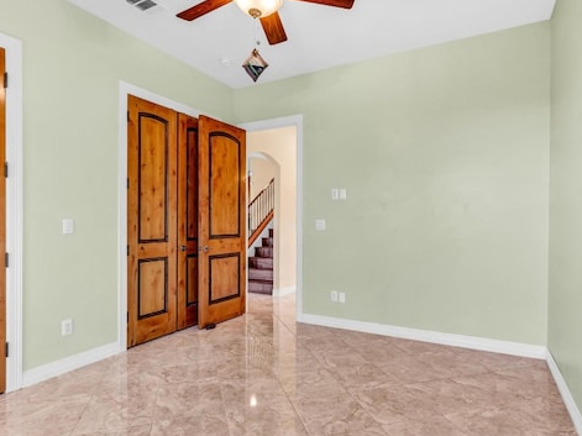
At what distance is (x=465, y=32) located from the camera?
11.7ft

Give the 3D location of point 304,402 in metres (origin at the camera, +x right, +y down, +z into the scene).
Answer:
(0.09, 1.25, 2.52)

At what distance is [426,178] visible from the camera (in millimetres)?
3830

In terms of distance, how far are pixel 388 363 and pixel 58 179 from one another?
3.14m

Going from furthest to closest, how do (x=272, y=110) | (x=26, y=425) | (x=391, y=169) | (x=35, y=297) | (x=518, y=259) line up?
(x=272, y=110) > (x=391, y=169) > (x=518, y=259) > (x=35, y=297) > (x=26, y=425)

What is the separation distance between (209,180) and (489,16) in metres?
3.17

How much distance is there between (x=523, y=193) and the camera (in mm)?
3375

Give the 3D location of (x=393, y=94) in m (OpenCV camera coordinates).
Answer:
(1.11, -1.33, 4.01)

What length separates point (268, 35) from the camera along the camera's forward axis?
2.83 meters

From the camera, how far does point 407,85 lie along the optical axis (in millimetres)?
3943

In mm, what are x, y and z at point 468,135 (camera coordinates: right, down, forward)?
(1737, -806, 3626)

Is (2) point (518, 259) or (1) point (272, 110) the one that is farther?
(1) point (272, 110)

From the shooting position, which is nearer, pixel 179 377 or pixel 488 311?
pixel 179 377

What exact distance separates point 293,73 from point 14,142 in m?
3.00

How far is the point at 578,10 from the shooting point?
2.29 meters

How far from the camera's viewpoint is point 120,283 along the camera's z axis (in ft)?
11.5

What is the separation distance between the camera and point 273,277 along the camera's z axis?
634cm

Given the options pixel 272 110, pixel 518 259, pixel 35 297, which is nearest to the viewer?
pixel 35 297

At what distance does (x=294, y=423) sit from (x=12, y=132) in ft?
9.15

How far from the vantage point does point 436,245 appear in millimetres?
3760

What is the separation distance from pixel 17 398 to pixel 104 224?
1449 millimetres

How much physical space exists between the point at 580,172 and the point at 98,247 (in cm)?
365

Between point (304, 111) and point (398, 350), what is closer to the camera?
point (398, 350)
